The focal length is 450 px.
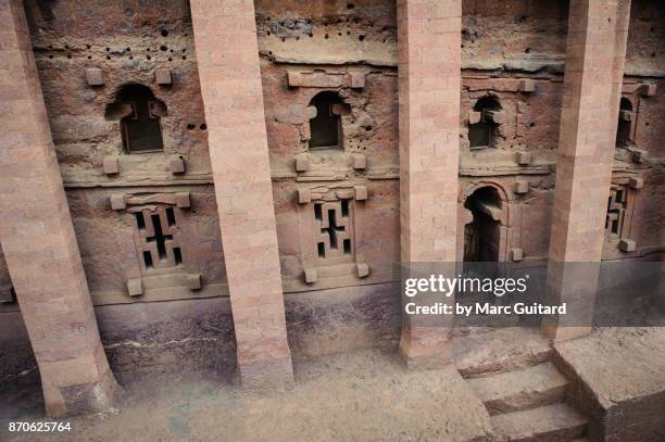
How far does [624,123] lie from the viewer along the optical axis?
310 inches

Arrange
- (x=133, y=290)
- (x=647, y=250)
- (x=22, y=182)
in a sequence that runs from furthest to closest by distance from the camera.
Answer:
(x=647, y=250)
(x=133, y=290)
(x=22, y=182)

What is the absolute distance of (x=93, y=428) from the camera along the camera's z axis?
19.8 feet

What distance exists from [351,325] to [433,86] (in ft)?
12.8

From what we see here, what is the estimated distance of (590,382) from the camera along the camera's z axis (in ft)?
21.8

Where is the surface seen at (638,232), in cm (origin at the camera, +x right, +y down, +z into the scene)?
(567, 22, 827)

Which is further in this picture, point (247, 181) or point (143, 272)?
point (143, 272)

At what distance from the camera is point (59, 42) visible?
5.70 metres

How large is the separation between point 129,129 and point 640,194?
8.67m

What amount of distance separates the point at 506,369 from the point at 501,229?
232cm

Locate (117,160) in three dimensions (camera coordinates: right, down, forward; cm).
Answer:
(-296, -84, 615)

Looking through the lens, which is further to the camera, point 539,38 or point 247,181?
point 539,38

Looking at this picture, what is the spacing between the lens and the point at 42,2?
18.3ft

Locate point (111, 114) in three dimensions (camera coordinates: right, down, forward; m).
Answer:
(-3.07, -1.48, 6.19)

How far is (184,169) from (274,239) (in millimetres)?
1639

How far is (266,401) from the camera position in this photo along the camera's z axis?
6.41 m

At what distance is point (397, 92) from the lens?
6.52m

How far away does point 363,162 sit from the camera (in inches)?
259

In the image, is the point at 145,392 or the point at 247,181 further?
the point at 145,392

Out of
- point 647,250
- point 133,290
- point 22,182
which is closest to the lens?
point 22,182

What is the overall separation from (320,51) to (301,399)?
4959mm

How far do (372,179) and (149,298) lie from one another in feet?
12.5

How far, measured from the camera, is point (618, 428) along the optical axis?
653 centimetres
